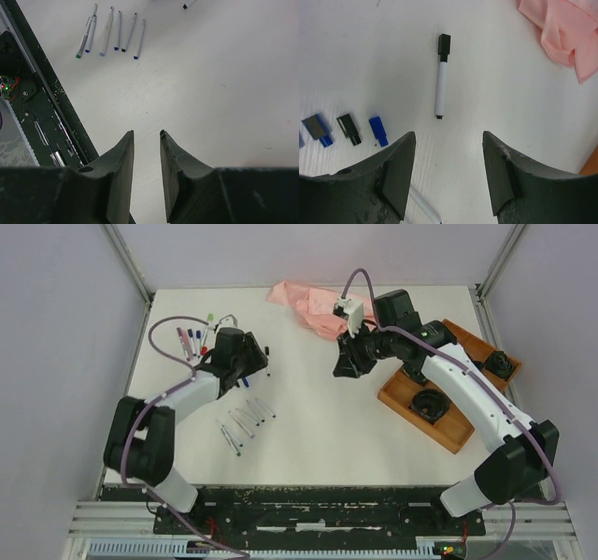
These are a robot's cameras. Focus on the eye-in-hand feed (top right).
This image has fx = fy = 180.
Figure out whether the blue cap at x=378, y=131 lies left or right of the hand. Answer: The answer is left.
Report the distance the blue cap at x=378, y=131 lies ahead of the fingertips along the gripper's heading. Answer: 2.7 centimeters or so.
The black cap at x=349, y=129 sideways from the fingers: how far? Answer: Around 9.9 centimeters to the left.
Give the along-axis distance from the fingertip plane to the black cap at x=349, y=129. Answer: 2.2 centimeters or so.
